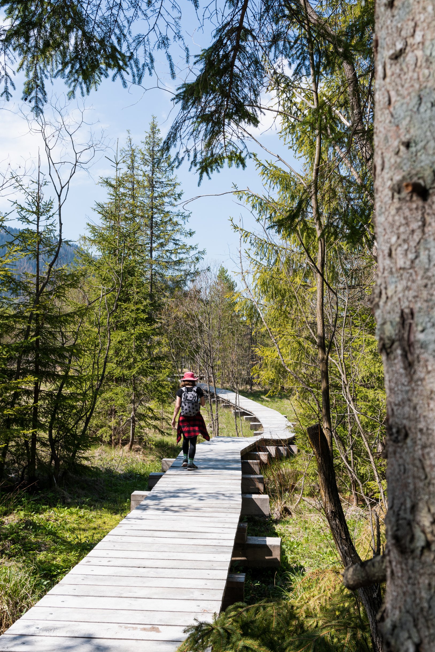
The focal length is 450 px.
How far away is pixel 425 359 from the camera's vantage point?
1191 mm

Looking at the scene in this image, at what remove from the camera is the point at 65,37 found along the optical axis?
421 cm

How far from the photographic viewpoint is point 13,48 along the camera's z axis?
162 inches

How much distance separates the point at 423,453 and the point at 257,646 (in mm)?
1826

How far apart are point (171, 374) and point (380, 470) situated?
22.5ft

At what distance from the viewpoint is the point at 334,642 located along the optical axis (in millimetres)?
2453

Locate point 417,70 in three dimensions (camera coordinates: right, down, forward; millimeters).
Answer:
(552, -704, 1246)

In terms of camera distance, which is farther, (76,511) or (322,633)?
(76,511)

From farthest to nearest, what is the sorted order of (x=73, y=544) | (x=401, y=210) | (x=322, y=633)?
(x=73, y=544), (x=322, y=633), (x=401, y=210)

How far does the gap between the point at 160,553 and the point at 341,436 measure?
3.62 meters

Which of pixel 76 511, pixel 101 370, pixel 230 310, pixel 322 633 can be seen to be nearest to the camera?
pixel 322 633

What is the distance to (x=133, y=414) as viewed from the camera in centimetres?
1143

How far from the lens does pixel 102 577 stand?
3481mm

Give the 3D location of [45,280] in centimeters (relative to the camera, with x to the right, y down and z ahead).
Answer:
(-271, -72, 712)

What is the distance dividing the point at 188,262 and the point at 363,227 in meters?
18.0

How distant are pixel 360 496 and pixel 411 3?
23.3 ft

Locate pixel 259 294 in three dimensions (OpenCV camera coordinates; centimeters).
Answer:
(93, -70, 1004)

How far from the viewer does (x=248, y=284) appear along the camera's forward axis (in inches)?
401

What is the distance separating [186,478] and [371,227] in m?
4.58

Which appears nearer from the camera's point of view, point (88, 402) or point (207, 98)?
point (207, 98)

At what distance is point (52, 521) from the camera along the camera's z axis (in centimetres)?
619

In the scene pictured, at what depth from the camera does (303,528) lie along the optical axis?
261 inches

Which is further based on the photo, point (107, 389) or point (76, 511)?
point (107, 389)
